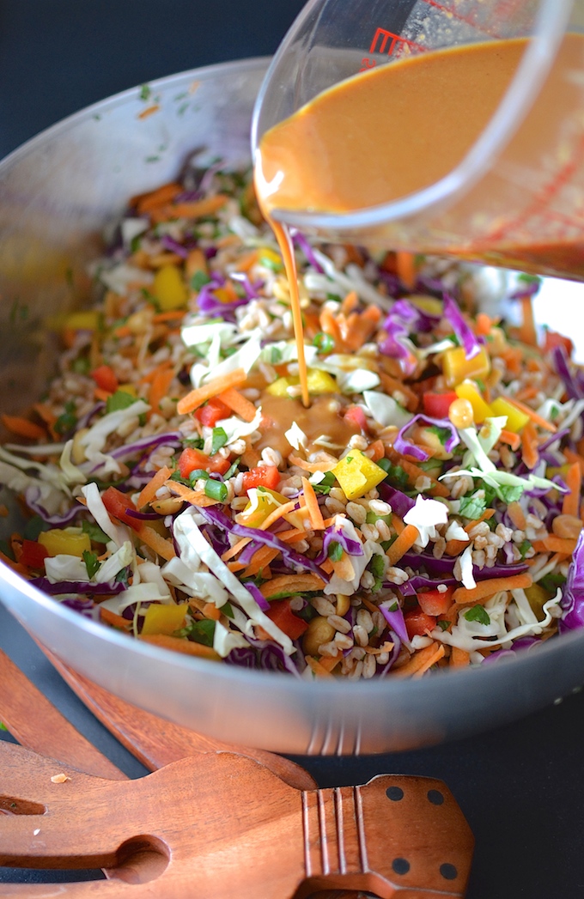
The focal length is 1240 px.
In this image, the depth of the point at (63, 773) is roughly 41.0 cm.
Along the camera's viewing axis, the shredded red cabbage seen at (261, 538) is 43.0 cm out.
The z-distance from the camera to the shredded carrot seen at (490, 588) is 44.4 cm.
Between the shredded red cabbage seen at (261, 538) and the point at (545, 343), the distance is 18.5 cm.
